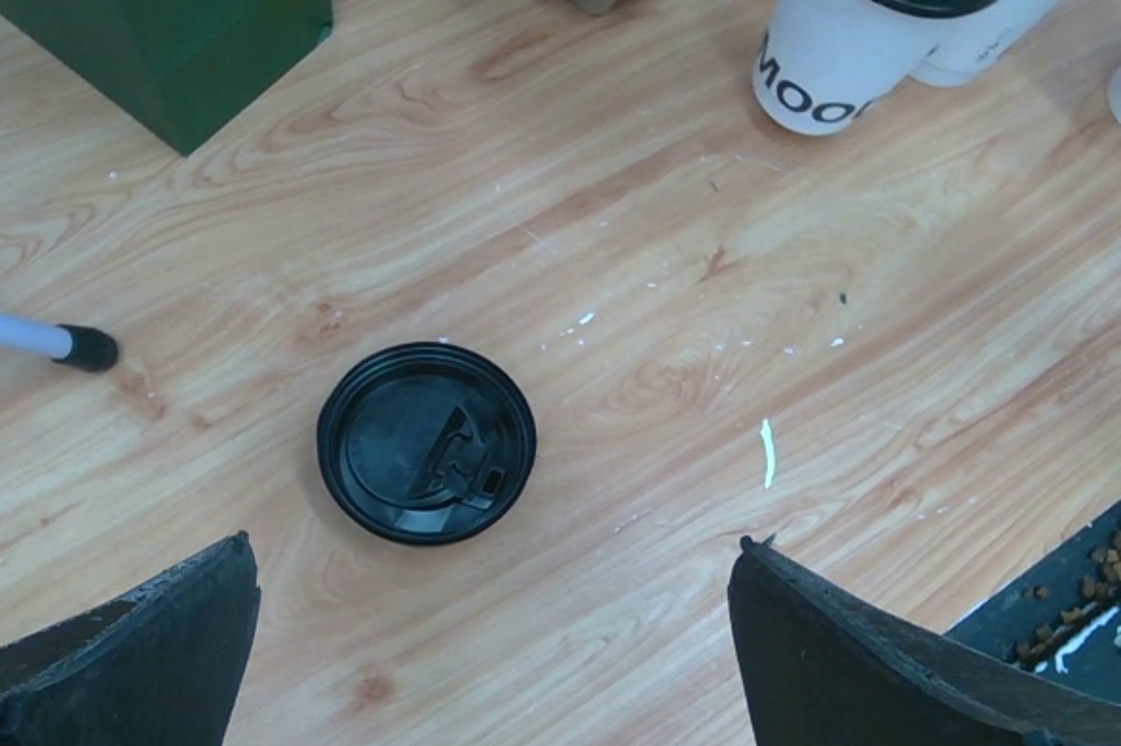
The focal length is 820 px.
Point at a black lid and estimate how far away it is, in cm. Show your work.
Location: (428, 428)
Edge pixels: (318, 443), (534, 443)
Size in the image = 534 − 318 = 216 px
Real size ≈ 9.2 cm
Distance from the camera = focal length × real size / size in the image = 820 × 9.2 / 216 = 34.9 cm
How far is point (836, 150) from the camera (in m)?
0.44
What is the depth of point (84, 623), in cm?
10.0
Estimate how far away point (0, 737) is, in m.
0.07
